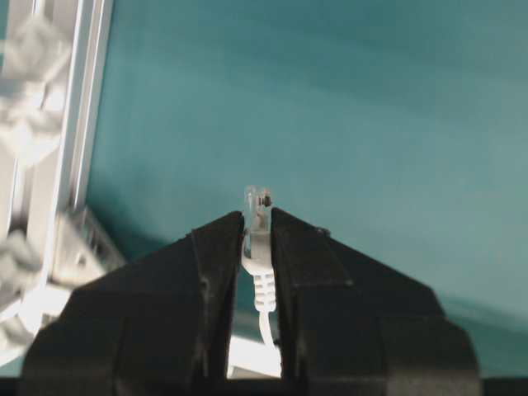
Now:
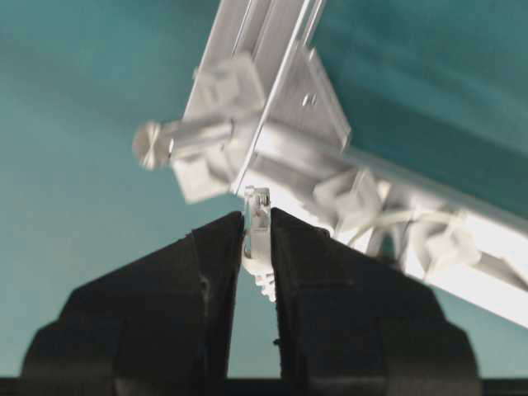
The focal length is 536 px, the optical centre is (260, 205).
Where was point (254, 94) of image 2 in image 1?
[31, 268]
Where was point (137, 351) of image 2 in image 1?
on the gripper
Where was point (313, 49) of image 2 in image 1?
[87, 207]
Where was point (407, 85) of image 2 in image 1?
[169, 227]
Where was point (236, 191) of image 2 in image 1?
hidden
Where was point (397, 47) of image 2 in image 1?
[154, 199]
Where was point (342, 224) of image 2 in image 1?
hidden
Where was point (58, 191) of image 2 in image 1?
out of view
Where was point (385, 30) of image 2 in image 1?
[142, 187]
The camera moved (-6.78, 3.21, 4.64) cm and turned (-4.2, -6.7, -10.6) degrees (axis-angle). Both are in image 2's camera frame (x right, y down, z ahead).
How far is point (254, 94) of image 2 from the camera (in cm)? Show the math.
Match in image 1: (31, 268)
Lens distortion: small
With the camera's turn undone = (31, 268) rotated by (4.2, 6.7, 10.6) degrees = (99, 191)
Disparity in x = 99 - 254 = -155 px
Pixels from centre = 99 - 260 = -161 px
Depth = (focal length * move right - pixels from centre * move ahead) / disparity = (536 * (-6.78) - (-161) * 4.64) / (-155) = (-3634.08 - (-747.04)) / (-155) = -2887.04 / (-155) = 18.6 cm
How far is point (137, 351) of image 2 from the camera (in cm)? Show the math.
Match in image 1: it moves with the camera, so can't triangulate
Depth by eye ≈ 7.2 cm
